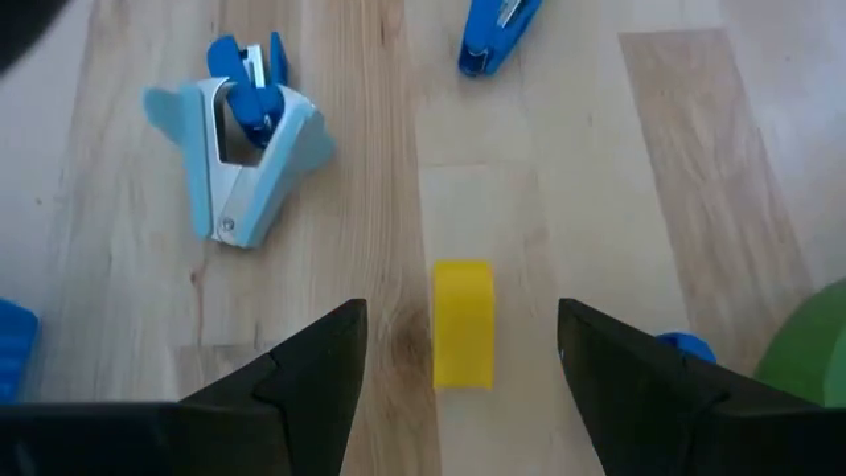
> To set a sponge in the opposite half of the image from the light-blue stapler remover, should the robot put it in the right or left half?
right
> Which half of the photo, left or right, would you crop off to keep the light-blue stapler remover?
right
